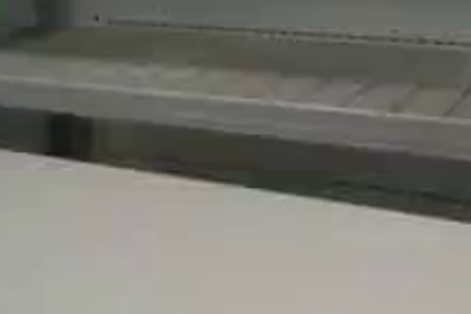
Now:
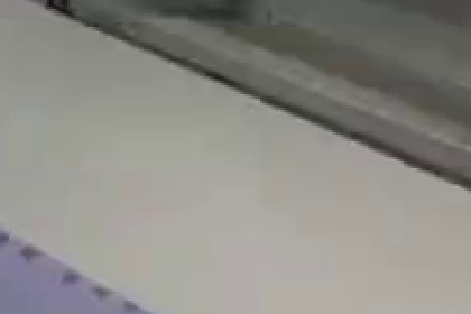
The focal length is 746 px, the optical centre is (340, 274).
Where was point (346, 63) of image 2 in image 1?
[192, 46]
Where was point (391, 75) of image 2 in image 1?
[249, 43]
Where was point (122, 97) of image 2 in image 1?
out of view
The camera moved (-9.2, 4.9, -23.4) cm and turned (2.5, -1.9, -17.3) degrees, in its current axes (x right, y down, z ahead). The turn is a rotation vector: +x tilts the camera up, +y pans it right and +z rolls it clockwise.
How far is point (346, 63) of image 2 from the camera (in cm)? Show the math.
Same point in image 1: (192, 46)
Lens distortion: small
With the camera's turn undone = (192, 46) rotated by (-2.5, 1.9, 17.3) degrees = (287, 52)
Shift in x = 287 - 346 = -59 px
Pixels from centre = 287 - 340 = -53 px
Depth = (focal length * move right - pixels from centre * move ahead) / shift = (746 * (-9.2) - (-53) * (-23.4)) / (-59) = (-6863.2 - 1240.2) / (-59) = -8103.4 / (-59) = 137.3 cm
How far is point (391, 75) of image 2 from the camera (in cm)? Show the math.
Same point in image 1: (249, 43)
Lens distortion: small
With the camera's turn undone = (249, 43) rotated by (-2.5, 1.9, 17.3) degrees = (341, 66)
Shift in x = 341 - 391 = -50 px
Pixels from centre = 341 - 340 = 1 px
Depth = (focal length * move right - pixels from centre * move ahead) / shift = (746 * (-9.2) - 1 * (-23.4)) / (-50) = (-6863.2 - (-23.4)) / (-50) = -6839.8 / (-50) = 136.8 cm
